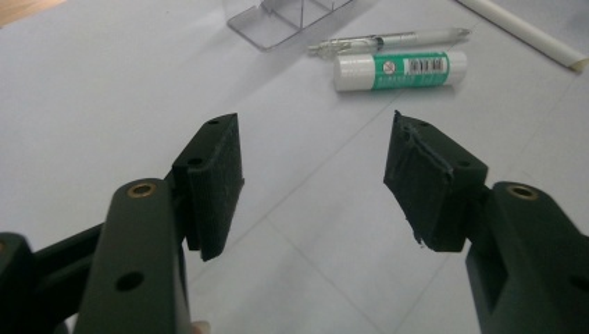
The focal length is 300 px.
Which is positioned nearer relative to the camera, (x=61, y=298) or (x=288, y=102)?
(x=61, y=298)

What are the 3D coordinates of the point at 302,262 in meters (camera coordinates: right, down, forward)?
(0.004, 0.054, 0.170)

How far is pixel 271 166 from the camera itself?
7.90 inches

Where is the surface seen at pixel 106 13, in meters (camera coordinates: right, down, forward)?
(-0.176, -0.144, 0.280)

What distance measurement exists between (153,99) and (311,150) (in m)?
0.127

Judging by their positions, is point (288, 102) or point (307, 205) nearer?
point (307, 205)

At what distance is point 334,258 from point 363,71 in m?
0.131

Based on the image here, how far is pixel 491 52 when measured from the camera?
0.261 metres

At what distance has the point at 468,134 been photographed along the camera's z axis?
0.712ft

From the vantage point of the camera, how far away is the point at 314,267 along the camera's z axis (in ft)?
0.553

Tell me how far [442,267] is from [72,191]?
22.9 centimetres

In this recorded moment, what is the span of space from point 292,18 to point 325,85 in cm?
8.7

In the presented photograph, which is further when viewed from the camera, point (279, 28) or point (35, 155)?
point (279, 28)

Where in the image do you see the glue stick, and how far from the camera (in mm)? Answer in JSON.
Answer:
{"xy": [396, 68], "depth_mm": 216}

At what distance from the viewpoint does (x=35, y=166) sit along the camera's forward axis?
198mm

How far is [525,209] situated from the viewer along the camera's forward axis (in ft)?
0.225

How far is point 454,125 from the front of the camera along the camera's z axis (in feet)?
0.723

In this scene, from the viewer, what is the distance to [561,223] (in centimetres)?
6.5
